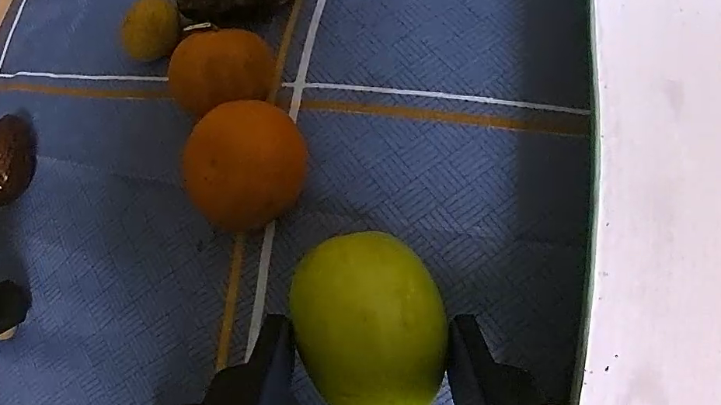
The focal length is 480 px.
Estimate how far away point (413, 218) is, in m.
0.145
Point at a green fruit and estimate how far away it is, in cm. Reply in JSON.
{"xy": [365, 301], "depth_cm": 10.5}
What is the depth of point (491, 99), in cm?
14.9
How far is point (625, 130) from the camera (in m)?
0.135
